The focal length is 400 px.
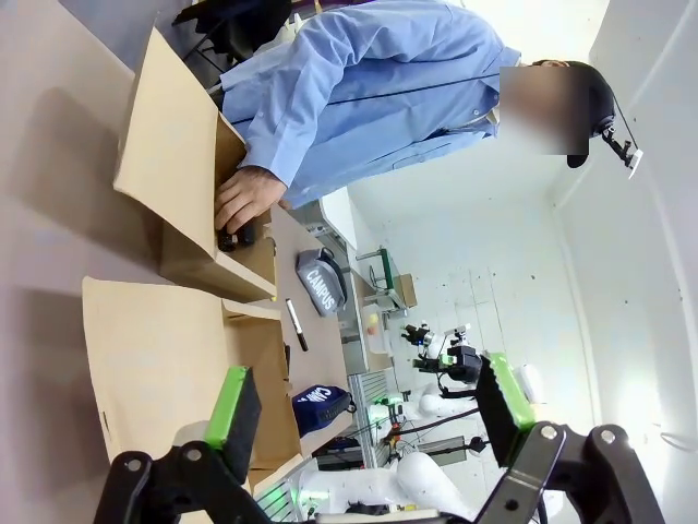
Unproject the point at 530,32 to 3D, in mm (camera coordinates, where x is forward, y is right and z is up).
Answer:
(2118, 1213, 1571)

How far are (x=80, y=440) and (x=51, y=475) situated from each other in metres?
0.050

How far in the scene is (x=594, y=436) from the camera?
8.6 centimetres

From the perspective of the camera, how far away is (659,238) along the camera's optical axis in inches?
76.75

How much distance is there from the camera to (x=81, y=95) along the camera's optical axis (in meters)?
0.355

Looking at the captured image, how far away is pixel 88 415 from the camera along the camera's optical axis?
1.000ft

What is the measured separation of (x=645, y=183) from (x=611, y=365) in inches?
60.43

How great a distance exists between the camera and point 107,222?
1.274 feet

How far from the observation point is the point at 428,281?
358.0cm

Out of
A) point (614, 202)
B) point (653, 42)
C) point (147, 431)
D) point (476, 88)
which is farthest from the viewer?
point (614, 202)

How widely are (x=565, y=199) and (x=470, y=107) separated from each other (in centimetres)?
311.4

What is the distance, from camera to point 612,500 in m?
0.069

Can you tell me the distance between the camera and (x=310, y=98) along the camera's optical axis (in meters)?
0.609

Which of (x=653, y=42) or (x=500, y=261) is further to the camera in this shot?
(x=500, y=261)

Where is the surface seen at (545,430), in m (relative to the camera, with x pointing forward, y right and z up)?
(0.092, 0.053, -0.044)

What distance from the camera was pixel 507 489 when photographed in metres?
0.074

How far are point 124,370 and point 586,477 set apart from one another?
31.5 cm

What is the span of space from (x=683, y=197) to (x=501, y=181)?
192.4 centimetres

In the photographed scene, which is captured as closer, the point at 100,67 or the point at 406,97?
the point at 100,67

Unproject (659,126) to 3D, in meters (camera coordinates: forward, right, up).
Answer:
(1.725, 1.849, 0.843)

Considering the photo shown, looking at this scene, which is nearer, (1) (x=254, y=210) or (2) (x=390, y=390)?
(1) (x=254, y=210)

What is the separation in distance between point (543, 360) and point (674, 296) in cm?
153.7

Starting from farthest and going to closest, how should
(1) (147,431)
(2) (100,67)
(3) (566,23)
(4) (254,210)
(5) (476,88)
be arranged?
(3) (566,23) > (5) (476,88) > (4) (254,210) > (2) (100,67) > (1) (147,431)
